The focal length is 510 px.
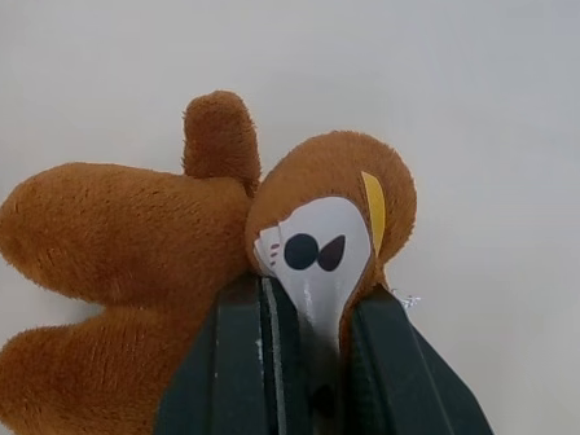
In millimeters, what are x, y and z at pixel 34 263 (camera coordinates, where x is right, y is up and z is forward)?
(-51, -9, 98)

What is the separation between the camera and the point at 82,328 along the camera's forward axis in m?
0.10

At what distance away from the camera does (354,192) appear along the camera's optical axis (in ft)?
0.28

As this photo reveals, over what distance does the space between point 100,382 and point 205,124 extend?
5.8 centimetres

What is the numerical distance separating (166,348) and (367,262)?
0.133 feet

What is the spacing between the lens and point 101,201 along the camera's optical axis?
0.10 metres

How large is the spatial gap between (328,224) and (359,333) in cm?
1.9

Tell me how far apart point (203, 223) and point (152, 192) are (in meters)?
0.01

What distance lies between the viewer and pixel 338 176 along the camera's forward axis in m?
0.09

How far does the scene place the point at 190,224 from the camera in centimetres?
9.9

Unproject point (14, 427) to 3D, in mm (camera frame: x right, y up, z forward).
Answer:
(-52, -40, 89)

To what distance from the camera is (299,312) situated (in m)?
0.08

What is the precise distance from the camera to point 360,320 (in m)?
0.08

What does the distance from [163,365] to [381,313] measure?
4.1 centimetres

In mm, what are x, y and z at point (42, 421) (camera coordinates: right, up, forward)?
(-46, -38, 89)

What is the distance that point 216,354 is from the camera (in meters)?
0.07

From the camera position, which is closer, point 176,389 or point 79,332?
point 176,389

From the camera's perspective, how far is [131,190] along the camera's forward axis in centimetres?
10.2

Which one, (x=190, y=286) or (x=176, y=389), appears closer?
(x=176, y=389)

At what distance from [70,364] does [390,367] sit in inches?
2.42
